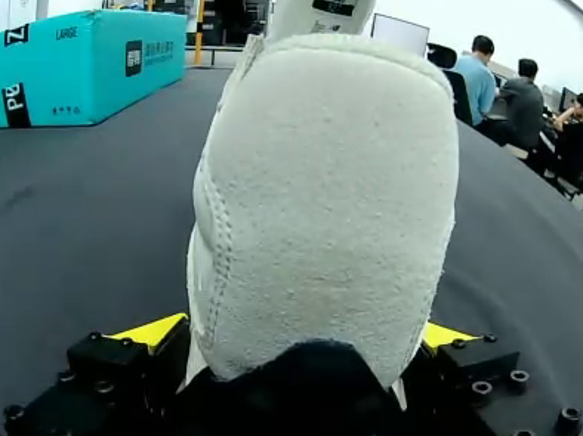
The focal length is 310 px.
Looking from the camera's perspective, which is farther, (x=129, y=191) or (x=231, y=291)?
(x=129, y=191)

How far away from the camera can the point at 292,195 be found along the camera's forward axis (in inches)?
2.43

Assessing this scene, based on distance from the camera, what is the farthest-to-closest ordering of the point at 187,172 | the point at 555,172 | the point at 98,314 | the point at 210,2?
the point at 555,172 > the point at 210,2 > the point at 187,172 > the point at 98,314

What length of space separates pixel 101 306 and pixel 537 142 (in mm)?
3458

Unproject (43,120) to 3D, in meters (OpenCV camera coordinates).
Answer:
(-0.354, -0.133, 0.325)

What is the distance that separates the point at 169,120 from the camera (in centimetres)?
37.7

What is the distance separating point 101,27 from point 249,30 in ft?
7.969

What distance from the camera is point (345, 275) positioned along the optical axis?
0.064m

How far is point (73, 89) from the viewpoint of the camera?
0.309 meters

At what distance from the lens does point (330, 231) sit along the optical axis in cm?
6.2

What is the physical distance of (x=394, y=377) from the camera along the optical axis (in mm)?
73

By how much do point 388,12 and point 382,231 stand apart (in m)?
3.375

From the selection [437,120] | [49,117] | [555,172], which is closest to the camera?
[437,120]

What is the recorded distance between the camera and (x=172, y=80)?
1.947 feet

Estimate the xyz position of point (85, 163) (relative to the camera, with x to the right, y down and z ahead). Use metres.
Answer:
(-0.200, -0.050, 0.252)

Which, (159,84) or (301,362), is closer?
(301,362)

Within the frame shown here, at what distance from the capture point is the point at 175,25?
0.533 m

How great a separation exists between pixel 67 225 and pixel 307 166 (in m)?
0.194

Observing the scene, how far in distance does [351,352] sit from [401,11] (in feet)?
11.288

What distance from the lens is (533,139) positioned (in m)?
2.147

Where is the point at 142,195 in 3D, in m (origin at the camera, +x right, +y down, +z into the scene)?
(-0.113, -0.016, 0.218)

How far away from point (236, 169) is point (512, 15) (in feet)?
13.810
